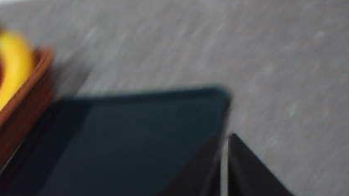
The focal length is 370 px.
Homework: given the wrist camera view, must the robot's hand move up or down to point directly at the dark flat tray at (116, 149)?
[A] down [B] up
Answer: [A]
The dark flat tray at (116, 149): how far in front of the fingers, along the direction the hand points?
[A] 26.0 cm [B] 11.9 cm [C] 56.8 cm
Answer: [A]
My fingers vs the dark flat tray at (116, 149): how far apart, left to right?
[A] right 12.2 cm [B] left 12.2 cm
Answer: [B]
